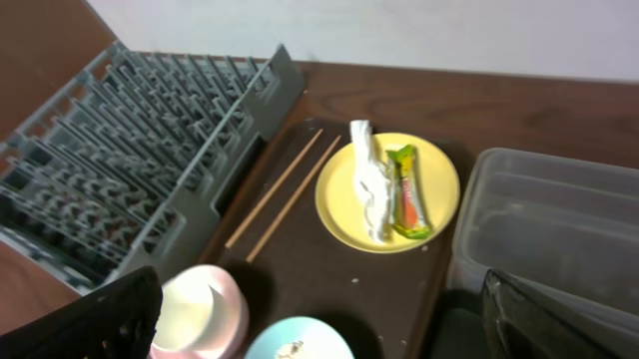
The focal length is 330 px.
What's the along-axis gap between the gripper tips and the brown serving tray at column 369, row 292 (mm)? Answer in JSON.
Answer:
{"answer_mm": 218}
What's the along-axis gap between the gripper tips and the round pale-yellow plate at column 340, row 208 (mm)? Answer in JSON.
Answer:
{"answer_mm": 318}
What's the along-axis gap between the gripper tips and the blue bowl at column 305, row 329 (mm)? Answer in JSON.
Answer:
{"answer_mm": 172}
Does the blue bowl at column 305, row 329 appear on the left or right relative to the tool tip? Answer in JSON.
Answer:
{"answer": "left"}
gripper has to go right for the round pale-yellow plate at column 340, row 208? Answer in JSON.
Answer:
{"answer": true}
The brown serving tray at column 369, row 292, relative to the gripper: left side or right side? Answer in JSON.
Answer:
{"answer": "right"}
